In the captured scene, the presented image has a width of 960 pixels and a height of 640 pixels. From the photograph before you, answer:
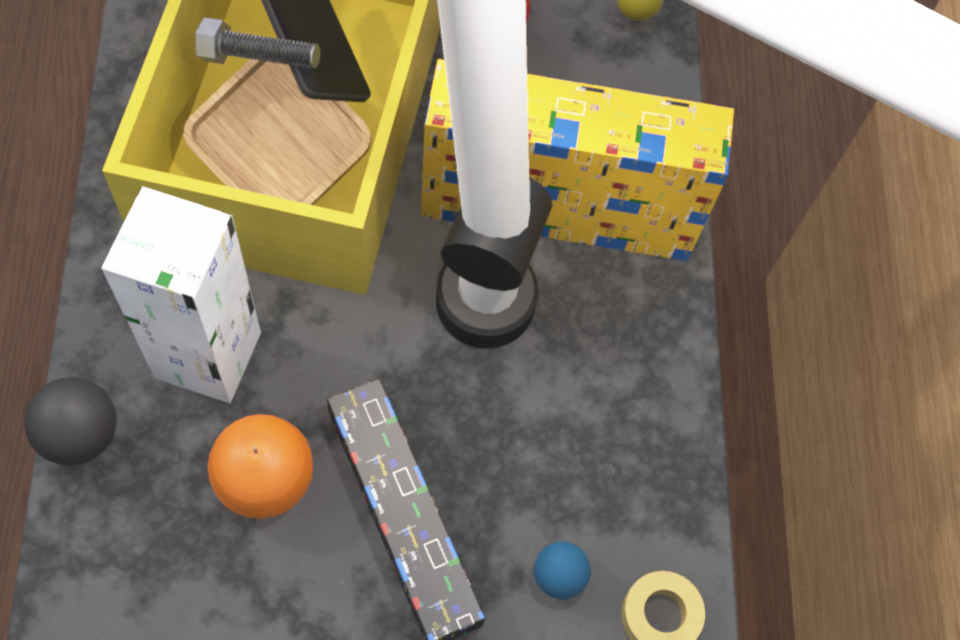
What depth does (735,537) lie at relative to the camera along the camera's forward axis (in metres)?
1.69

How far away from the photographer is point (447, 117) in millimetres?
966

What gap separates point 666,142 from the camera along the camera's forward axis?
3.178ft

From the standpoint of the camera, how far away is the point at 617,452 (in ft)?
3.37

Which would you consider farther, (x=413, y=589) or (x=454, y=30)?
(x=413, y=589)

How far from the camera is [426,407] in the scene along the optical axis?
1.03 meters

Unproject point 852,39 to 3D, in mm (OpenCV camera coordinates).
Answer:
(174, -131, 602)

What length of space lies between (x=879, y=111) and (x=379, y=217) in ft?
2.13

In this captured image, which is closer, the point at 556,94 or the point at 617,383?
the point at 556,94

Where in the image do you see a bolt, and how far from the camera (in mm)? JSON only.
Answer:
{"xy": [254, 47], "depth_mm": 1020}

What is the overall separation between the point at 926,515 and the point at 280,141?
27.79 inches

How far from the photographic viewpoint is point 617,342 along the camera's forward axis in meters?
1.06

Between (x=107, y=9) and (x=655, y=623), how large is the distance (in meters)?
0.72

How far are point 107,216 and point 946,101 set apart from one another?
712 millimetres

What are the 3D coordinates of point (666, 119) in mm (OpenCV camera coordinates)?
(142, -152, 977)

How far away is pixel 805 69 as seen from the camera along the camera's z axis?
1.99 meters

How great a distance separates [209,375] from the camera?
0.97 metres

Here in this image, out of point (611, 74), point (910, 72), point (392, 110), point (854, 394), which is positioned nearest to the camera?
point (910, 72)
